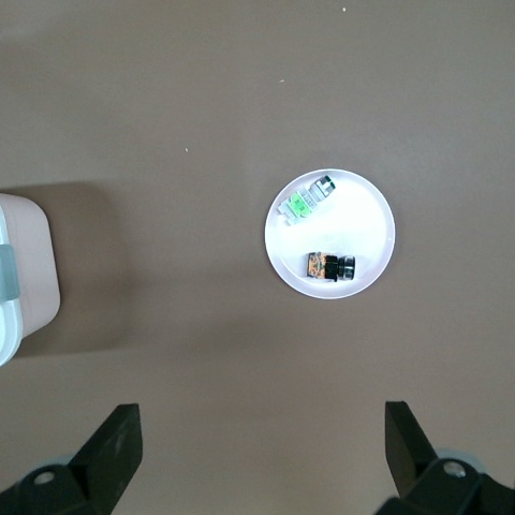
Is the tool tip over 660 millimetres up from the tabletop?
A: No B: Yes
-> A
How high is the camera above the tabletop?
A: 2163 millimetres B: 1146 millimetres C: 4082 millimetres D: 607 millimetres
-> D
